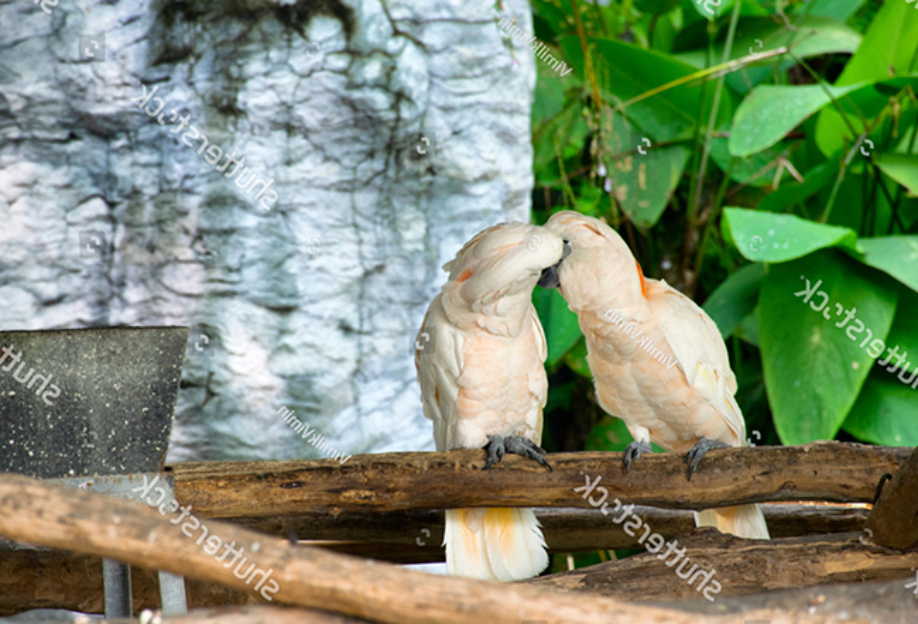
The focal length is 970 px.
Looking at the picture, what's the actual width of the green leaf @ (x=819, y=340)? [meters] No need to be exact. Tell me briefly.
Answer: It measures about 0.2 m.
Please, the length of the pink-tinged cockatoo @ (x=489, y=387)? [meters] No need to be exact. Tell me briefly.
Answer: Roughly 0.4 m at its longest.
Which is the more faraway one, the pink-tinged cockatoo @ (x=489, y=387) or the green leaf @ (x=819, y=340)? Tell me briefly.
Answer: The green leaf, it's more distant.
